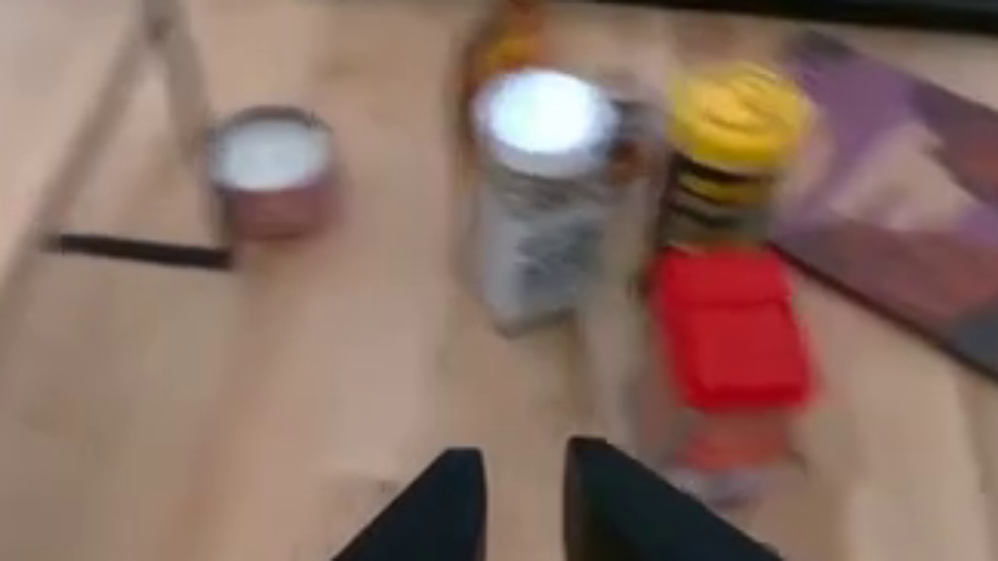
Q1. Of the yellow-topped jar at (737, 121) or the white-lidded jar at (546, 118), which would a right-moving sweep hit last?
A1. The yellow-topped jar

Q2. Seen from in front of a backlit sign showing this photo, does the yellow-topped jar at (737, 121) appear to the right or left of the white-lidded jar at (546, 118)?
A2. Right

